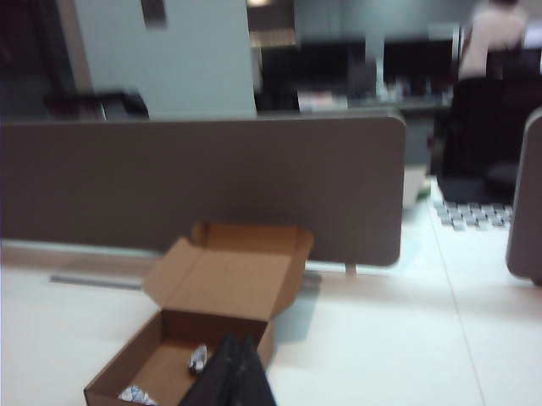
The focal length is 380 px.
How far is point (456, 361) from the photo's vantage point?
59.9 centimetres

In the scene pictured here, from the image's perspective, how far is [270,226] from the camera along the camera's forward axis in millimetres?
812

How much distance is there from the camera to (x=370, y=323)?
69.6 cm

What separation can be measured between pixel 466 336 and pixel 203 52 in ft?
8.468

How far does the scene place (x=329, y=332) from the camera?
0.678 metres

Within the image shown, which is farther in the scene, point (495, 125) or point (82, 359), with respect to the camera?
point (495, 125)

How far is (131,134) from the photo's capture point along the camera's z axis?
0.859 metres

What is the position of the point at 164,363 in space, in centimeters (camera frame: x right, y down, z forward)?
(-18.2, 26.4, 63.3)

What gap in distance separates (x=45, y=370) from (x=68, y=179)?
48.2 centimetres

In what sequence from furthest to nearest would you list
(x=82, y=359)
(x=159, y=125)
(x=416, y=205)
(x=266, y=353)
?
(x=416, y=205) → (x=159, y=125) → (x=82, y=359) → (x=266, y=353)

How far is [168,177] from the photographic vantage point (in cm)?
88.0

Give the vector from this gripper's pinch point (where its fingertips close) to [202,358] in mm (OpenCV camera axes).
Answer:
(-107, 212, 519)

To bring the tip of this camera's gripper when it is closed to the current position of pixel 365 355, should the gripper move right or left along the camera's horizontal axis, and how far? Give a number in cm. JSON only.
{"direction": "right", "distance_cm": 15.3}

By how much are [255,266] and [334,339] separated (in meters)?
0.205

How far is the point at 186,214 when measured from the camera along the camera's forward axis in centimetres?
90.8

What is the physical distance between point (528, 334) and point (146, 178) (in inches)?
32.01

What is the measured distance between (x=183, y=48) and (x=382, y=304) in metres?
2.527

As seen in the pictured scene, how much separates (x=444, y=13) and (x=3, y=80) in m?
3.965

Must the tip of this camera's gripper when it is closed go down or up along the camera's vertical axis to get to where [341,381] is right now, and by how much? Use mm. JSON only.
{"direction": "down", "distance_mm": 230}

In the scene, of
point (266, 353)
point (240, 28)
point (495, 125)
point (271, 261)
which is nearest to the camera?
point (266, 353)

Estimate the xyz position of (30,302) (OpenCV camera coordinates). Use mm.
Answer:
(-523, 214, 822)

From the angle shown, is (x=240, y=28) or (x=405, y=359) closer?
(x=405, y=359)

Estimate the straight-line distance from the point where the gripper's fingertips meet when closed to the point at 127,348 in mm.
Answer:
579

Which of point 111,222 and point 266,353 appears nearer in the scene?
point 266,353

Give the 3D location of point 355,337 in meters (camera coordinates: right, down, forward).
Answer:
(0.137, 0.233, 0.665)

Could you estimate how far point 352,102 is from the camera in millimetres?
3554

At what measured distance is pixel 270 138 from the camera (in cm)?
79.0
